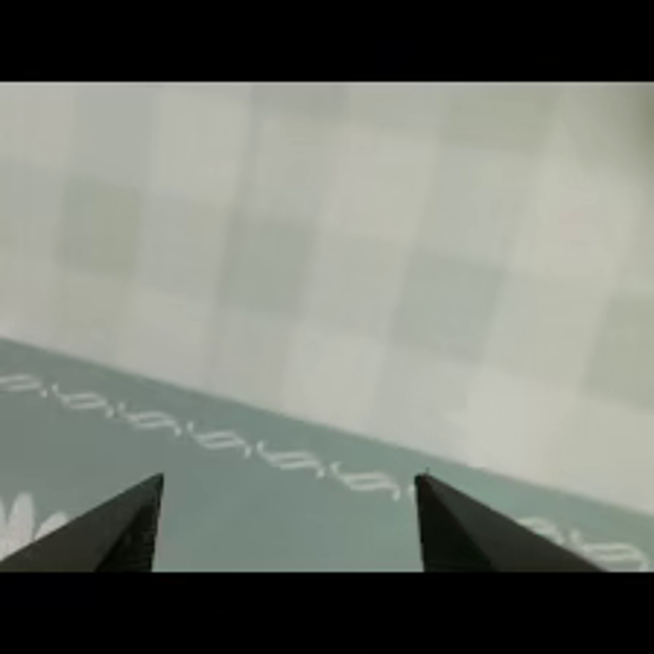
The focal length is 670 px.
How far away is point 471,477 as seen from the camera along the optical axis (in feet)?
0.968

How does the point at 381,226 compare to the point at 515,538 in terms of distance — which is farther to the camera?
the point at 381,226

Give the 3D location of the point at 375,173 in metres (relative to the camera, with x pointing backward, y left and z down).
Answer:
(-0.282, -0.038, -0.080)

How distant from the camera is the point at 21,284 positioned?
1.076 feet

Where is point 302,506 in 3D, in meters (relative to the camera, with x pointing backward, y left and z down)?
(-0.314, -0.009, 0.067)

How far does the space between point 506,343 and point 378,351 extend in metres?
0.054

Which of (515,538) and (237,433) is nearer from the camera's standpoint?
(515,538)

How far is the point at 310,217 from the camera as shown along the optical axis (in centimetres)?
29.2

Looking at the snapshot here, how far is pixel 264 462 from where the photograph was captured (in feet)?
1.038

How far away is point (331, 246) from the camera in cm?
29.2

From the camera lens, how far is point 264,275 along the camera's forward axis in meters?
0.302

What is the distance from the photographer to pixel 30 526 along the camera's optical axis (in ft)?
1.142

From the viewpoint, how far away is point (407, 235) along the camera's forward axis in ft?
0.932

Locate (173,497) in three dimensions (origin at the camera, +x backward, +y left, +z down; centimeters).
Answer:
(-32.9, 5.4, 6.6)

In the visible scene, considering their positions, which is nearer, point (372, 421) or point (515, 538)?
point (515, 538)

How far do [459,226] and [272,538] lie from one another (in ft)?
0.544

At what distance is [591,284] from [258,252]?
0.460ft

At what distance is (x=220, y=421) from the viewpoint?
1.047 feet

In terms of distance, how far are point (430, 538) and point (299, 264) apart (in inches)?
5.94

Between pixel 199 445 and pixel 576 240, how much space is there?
189 mm

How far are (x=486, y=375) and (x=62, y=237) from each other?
205 millimetres
